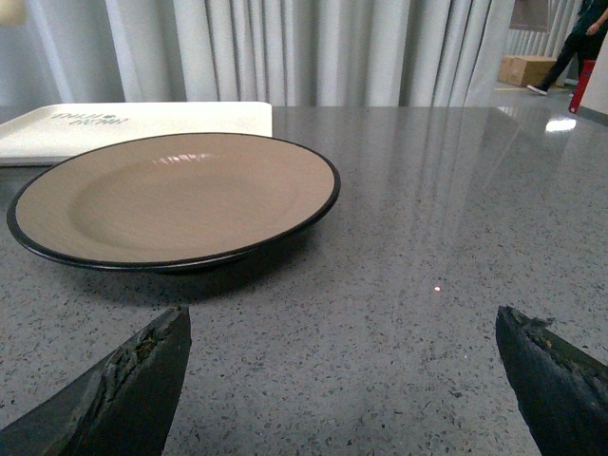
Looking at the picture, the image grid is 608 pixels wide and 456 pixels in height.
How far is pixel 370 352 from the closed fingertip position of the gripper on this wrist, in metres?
0.111

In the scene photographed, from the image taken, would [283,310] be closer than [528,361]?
No

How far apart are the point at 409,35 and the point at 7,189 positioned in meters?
0.645

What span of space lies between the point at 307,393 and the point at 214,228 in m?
0.141

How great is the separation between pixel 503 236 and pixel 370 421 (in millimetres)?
208

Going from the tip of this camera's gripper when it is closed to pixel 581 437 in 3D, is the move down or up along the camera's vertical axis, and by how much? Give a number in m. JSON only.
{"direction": "down", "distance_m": 0.017}

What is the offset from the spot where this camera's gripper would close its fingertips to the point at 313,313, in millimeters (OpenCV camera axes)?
(-3, 25, 125)

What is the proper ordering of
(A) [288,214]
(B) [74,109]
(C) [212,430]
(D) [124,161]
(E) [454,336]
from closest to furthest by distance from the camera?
(C) [212,430] < (E) [454,336] < (A) [288,214] < (D) [124,161] < (B) [74,109]

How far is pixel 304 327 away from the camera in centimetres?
21.5

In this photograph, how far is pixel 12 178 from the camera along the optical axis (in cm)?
39.6

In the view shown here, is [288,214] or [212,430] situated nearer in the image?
[212,430]

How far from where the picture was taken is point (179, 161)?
348mm

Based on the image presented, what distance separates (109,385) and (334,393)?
0.427 feet

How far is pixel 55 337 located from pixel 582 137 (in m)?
0.670

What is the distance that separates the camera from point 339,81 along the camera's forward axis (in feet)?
2.229

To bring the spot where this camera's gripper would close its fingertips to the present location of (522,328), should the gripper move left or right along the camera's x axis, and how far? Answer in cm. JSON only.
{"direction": "right", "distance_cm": 4.4}

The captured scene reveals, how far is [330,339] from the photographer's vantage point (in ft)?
0.682

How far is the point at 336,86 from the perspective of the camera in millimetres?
681

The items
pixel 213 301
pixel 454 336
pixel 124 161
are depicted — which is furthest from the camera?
pixel 124 161

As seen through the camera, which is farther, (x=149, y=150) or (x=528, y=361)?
(x=149, y=150)

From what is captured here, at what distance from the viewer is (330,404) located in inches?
6.84

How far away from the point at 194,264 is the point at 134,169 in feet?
0.591

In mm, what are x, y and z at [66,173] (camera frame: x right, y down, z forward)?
(-182, -45, 286)

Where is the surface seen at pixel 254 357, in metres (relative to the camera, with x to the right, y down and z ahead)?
(-0.026, 0.065, 0.196)

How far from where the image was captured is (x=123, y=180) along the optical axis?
31.4cm

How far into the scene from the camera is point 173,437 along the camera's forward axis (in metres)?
0.159

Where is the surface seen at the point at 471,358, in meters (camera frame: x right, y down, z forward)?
(0.088, 0.066, 0.197)
